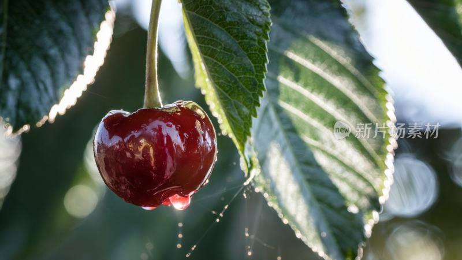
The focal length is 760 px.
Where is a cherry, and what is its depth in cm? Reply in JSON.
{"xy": [156, 153], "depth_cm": 14.2}
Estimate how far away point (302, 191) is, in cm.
17.0
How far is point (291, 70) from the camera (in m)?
0.172
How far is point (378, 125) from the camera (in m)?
0.168
